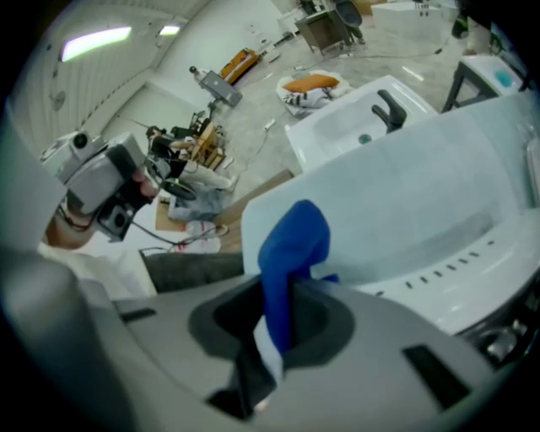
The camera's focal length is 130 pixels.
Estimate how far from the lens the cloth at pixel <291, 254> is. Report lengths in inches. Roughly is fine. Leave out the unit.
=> 3
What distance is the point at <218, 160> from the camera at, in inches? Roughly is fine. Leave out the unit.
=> 92
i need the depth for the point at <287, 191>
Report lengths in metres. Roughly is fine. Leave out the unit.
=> 0.20
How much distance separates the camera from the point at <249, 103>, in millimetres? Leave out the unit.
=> 2289
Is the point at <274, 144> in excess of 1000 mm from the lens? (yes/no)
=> yes
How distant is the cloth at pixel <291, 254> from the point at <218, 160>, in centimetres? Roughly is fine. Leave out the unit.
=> 274
